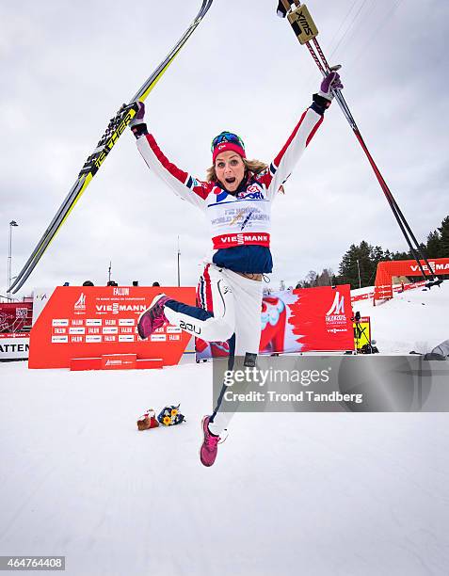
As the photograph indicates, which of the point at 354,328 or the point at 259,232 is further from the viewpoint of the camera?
the point at 354,328

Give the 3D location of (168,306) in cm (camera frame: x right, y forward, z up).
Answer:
(-33, 220, -11)

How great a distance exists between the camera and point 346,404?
417 centimetres

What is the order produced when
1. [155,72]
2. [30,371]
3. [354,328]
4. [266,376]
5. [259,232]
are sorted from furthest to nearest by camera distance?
1. [354,328]
2. [30,371]
3. [266,376]
4. [155,72]
5. [259,232]

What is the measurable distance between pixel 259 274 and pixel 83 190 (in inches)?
45.0

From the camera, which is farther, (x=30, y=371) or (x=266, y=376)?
(x=30, y=371)

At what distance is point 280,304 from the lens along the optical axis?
962 centimetres

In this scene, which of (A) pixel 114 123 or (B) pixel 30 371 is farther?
(B) pixel 30 371

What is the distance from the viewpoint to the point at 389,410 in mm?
3803

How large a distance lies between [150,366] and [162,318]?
6.22m

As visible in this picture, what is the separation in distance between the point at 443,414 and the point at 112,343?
6814 mm

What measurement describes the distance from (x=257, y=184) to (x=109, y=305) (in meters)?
7.14

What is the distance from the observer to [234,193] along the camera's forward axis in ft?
7.02

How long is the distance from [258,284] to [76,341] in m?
7.31

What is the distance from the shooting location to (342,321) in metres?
9.57

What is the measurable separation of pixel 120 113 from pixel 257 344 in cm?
164

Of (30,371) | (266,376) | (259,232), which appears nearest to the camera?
(259,232)

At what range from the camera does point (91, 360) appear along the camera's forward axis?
8055 mm

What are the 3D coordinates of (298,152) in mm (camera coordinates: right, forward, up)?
(440, 2166, 799)

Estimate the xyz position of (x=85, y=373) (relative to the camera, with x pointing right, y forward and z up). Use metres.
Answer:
(-2.83, 7.45, -1.73)

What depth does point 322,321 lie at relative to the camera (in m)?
9.59

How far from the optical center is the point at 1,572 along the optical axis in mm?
1314

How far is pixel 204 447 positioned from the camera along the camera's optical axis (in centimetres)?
207
